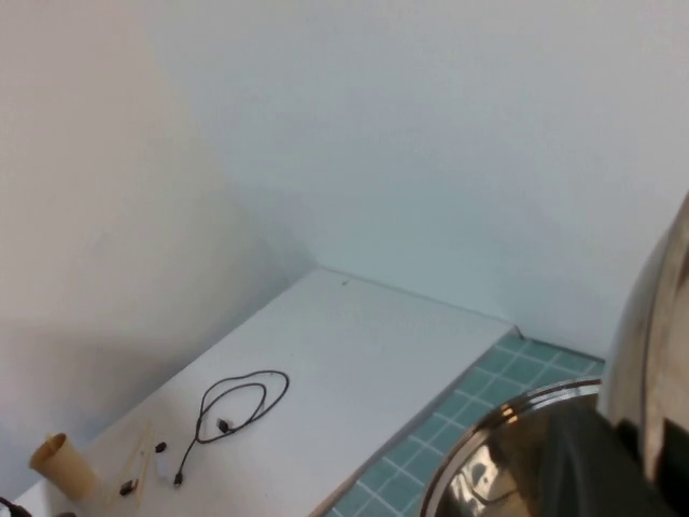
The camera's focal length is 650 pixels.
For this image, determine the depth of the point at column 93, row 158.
1.27 m
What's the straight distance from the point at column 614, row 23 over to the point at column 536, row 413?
0.29 m
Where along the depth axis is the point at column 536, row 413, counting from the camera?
0.52 m
